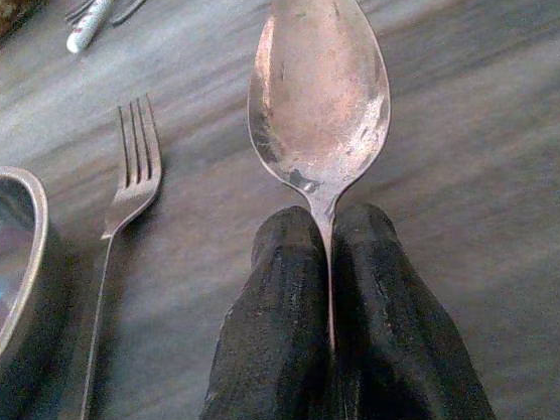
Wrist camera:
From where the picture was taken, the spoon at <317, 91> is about 4.4 inches away.
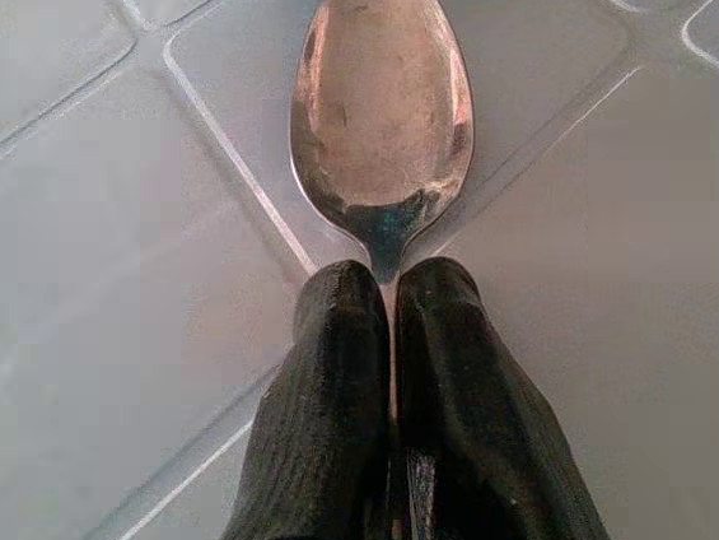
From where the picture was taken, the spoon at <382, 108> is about 4.5 inches away.
